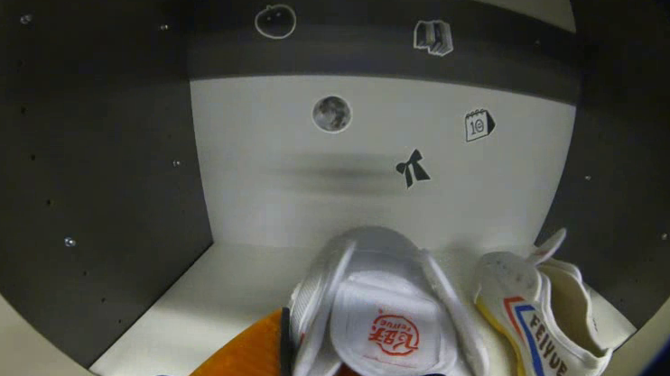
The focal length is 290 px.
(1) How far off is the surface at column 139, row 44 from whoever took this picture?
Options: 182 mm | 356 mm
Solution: 182 mm
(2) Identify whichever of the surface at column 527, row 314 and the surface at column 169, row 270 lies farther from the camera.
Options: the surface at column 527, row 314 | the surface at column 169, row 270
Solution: the surface at column 169, row 270
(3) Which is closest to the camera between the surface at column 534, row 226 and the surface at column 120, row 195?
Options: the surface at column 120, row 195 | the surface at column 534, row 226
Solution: the surface at column 120, row 195
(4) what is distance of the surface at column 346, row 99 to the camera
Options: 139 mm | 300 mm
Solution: 300 mm
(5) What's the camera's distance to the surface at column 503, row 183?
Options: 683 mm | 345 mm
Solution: 345 mm
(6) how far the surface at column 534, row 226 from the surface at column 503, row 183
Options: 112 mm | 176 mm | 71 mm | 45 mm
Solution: 112 mm
